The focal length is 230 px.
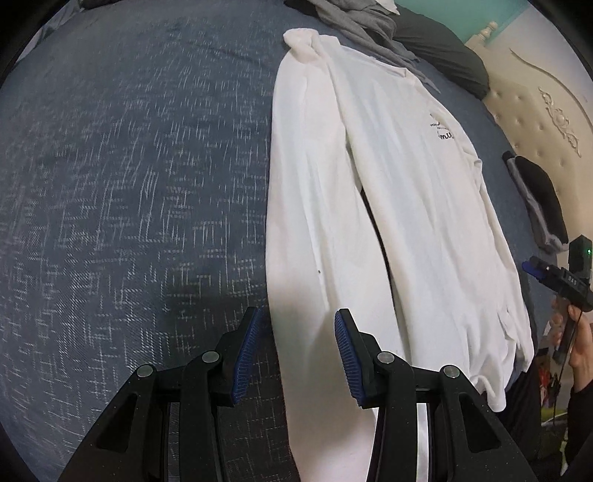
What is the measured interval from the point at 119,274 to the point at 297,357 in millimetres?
110

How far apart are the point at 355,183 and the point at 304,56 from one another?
20.1 centimetres

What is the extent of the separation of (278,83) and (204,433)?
0.256 m

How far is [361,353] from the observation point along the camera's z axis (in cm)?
7.8

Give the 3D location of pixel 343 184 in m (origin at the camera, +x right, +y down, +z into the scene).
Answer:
(0.035, -0.049, 0.164)

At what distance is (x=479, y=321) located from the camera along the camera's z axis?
18.5cm

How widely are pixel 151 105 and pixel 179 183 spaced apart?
0.300 feet

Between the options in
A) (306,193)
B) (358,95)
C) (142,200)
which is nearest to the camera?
(142,200)

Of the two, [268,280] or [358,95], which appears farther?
[358,95]

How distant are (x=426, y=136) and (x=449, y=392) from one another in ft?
1.027

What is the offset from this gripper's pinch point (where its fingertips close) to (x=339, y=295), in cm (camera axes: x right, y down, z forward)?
(2.6, -0.8, 0.2)

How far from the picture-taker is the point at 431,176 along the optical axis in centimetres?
21.8

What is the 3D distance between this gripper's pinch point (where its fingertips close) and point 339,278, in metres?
0.032

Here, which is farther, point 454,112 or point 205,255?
point 454,112

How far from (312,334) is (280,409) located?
1.89 inches

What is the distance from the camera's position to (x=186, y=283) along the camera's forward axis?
4.43 inches

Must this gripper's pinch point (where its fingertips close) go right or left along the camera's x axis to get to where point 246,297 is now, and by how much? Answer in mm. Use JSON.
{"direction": "left", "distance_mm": 28}

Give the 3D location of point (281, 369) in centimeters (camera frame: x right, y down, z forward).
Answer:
(-0.9, 6.5, 11.2)

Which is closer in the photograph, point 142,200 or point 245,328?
point 245,328

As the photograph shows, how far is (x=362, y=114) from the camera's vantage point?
0.654 ft

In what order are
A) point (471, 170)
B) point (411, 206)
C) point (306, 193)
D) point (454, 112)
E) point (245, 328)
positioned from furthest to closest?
point (454, 112), point (471, 170), point (411, 206), point (306, 193), point (245, 328)

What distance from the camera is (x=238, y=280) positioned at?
12.4 cm

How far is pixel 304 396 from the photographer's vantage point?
0.109 metres

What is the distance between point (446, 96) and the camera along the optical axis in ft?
1.527

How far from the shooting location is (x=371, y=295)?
141 millimetres

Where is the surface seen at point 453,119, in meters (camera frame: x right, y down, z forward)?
(0.299, -0.249, 0.307)

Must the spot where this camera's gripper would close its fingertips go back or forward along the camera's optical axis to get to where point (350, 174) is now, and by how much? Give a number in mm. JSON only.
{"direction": "forward", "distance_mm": 40}
